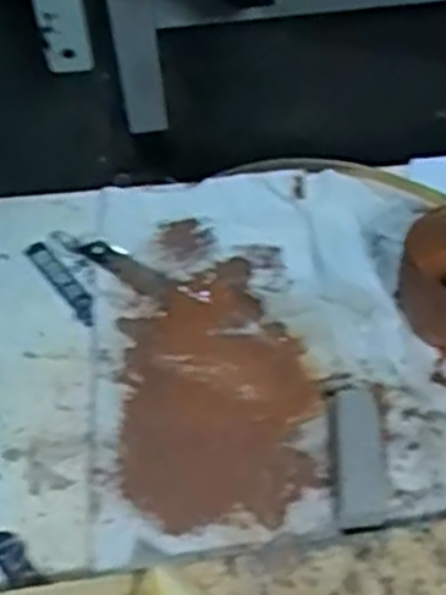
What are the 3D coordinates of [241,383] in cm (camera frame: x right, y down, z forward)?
(1.2, 5.0, 54.3)

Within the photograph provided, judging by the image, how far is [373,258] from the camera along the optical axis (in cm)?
58.9

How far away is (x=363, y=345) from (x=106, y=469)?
0.551ft

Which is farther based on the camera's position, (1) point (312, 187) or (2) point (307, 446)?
(1) point (312, 187)

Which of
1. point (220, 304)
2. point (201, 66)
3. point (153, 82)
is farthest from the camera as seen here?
point (201, 66)

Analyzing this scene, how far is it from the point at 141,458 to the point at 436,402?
6.89 inches

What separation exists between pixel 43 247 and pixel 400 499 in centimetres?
28.1

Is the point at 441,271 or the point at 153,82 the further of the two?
the point at 153,82

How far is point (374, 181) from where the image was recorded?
624 mm

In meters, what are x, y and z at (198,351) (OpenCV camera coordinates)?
(-0.014, 0.032, 0.557)

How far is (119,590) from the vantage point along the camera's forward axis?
47.2 centimetres

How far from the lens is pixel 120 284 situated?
58.5 cm

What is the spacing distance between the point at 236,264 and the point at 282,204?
58mm

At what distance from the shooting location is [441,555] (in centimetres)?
47.6

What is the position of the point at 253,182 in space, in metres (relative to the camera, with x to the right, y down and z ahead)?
(0.022, -0.083, 0.630)

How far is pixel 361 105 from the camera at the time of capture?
1914mm

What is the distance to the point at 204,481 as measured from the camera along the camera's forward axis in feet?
1.67

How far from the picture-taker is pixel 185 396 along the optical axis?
53.7 centimetres

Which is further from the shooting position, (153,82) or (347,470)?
(153,82)

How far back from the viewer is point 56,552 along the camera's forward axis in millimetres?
502

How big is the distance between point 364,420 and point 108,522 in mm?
153

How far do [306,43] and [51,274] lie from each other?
132.6 cm

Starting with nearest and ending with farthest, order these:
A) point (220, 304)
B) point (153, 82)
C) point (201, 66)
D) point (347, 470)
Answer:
point (347, 470), point (220, 304), point (153, 82), point (201, 66)
